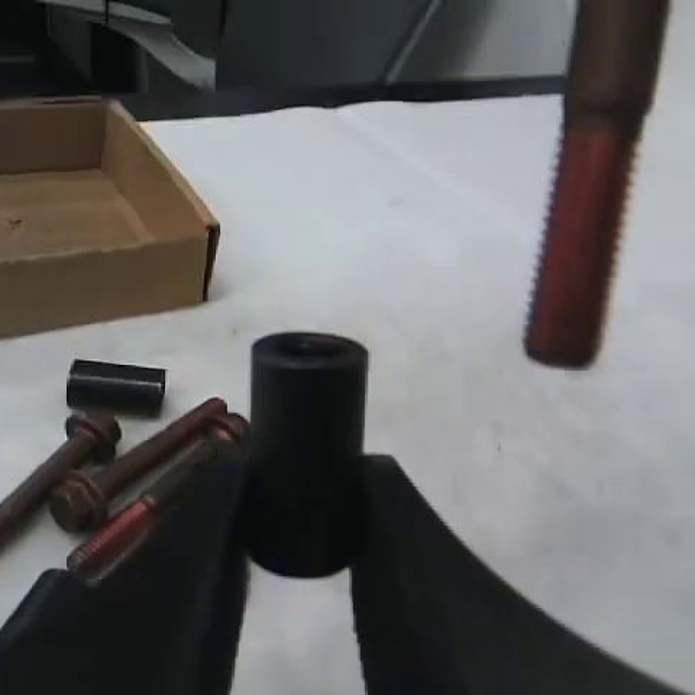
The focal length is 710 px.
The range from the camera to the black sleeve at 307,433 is 10.2 cm.
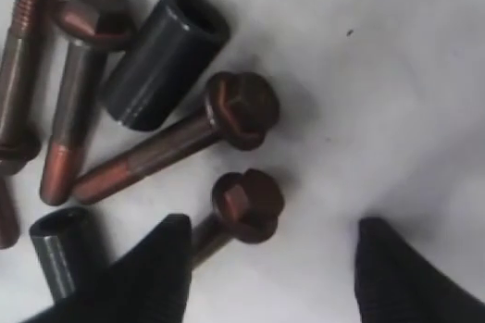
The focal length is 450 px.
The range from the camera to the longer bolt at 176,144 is 11.9 cm.
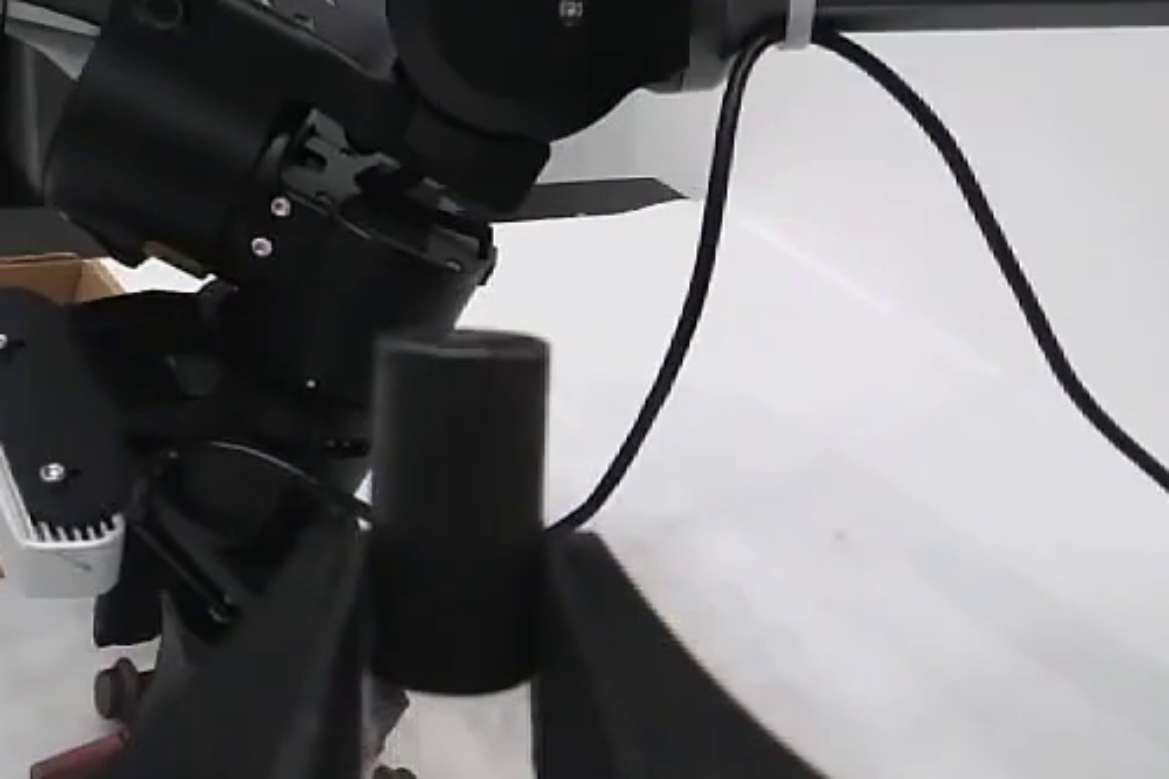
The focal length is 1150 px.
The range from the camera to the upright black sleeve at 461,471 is 11.2 cm.
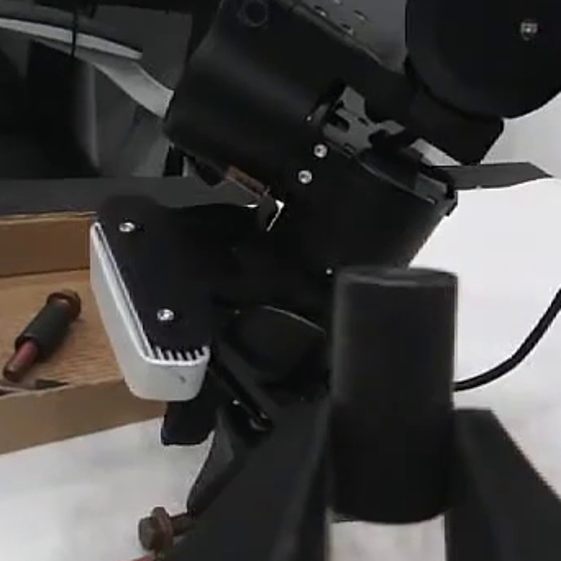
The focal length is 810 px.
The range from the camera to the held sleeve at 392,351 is 11.2 cm.
